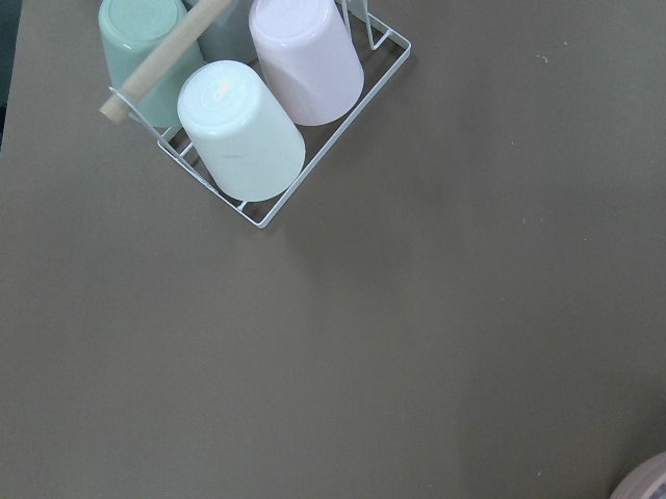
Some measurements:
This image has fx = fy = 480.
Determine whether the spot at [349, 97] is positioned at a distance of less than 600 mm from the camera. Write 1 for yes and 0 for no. 1
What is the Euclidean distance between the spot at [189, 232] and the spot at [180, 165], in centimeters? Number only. 6.7
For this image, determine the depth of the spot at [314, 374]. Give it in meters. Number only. 0.426
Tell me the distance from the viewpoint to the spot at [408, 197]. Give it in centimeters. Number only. 44.7
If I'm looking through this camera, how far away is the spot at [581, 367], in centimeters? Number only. 41.2
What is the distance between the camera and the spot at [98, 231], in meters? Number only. 0.462
